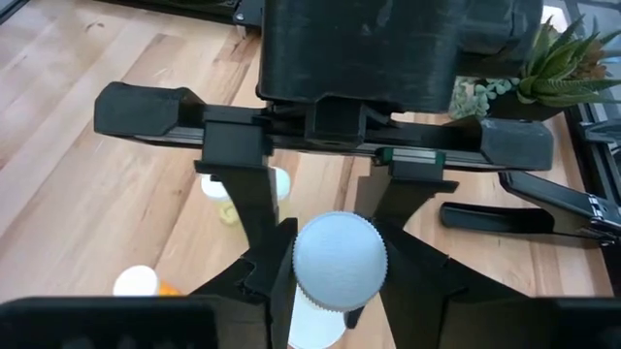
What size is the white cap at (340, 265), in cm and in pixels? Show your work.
Physical size ≈ 2.5 cm
Endpoints: (340, 211), (340, 310)
Size in pixels = 310 - 211 = 99 px
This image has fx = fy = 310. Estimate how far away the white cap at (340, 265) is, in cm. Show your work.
Distance = focal length * physical size / size in pixels = 310 * 2.5 / 99 = 7.8 cm
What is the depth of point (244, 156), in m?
0.122
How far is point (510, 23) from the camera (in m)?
0.078
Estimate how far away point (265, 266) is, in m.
0.070
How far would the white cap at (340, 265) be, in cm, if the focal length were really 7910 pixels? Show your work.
Distance = focal length * physical size / size in pixels = 7910 * 2.5 / 99 = 199.7 cm
